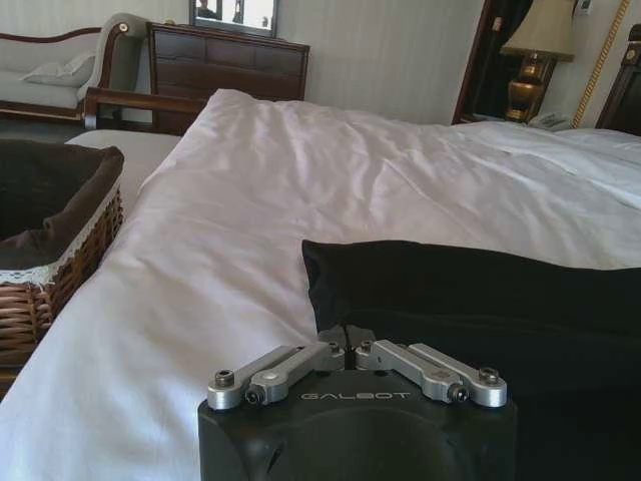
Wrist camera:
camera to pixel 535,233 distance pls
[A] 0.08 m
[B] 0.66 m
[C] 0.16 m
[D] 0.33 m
B

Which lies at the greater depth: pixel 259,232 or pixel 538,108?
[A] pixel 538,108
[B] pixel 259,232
A

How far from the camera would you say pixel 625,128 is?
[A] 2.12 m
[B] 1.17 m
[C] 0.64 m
A

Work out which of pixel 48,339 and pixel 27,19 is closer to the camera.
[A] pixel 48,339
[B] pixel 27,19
A

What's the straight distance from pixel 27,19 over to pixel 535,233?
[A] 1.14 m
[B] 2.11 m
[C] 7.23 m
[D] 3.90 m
D

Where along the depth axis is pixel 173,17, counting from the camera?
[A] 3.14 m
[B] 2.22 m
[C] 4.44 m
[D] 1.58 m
A

